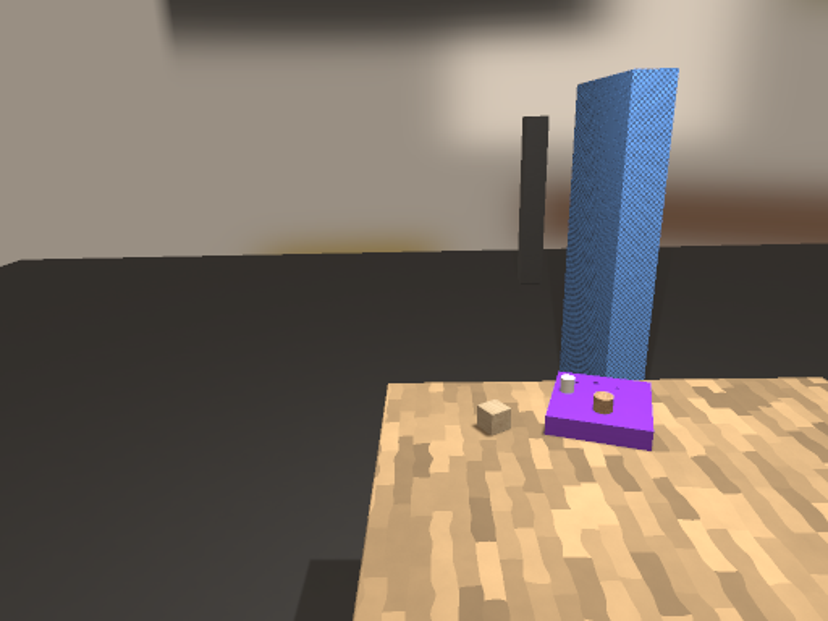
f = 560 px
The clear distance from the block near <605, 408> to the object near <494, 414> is 0.065 m.
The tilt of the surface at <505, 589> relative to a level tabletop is 0 degrees.
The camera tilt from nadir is 72 degrees.
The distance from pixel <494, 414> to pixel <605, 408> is 0.210 m.
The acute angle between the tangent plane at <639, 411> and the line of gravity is 90 degrees.
